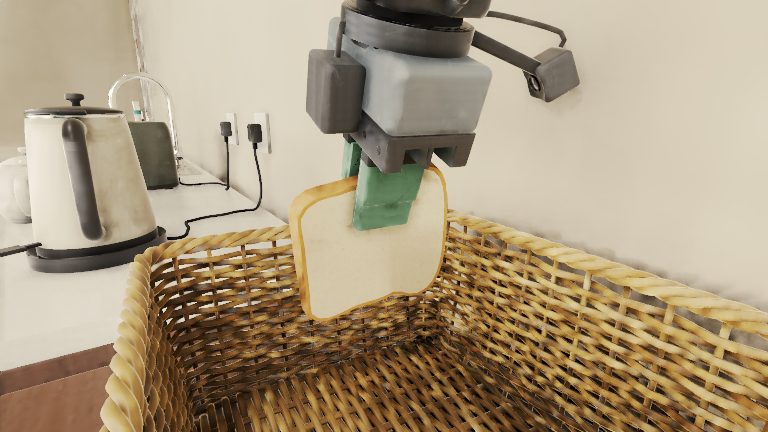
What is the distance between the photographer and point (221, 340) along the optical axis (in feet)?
0.97

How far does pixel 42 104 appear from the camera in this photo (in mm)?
4027

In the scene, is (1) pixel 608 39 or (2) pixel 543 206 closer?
(1) pixel 608 39

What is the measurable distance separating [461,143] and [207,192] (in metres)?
1.05

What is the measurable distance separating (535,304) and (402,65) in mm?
186

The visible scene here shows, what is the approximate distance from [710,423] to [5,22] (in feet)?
17.93

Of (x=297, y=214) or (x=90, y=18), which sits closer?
(x=297, y=214)

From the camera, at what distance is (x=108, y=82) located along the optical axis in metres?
4.27

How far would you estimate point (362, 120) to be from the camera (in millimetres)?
215

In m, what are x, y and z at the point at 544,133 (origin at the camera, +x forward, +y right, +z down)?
(0.299, 0.118, -0.061)

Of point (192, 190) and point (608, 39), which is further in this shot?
point (192, 190)

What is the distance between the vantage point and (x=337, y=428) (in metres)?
0.27

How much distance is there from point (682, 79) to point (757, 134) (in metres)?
0.05

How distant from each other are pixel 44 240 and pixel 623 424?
69.4 centimetres

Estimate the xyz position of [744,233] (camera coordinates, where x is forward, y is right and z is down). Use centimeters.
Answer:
(20.9, 18.6, 0.9)

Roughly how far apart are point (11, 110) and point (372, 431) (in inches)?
206.48

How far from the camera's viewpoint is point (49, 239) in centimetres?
55.7

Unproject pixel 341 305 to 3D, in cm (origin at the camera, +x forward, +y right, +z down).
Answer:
(29.1, -3.1, 6.4)

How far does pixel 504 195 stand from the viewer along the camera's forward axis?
340mm

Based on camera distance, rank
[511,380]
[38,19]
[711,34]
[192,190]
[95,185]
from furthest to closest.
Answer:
[38,19], [192,190], [95,185], [511,380], [711,34]

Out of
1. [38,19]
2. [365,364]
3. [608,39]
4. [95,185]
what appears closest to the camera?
[608,39]

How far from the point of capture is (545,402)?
10.61 inches

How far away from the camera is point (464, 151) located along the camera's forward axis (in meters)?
0.22
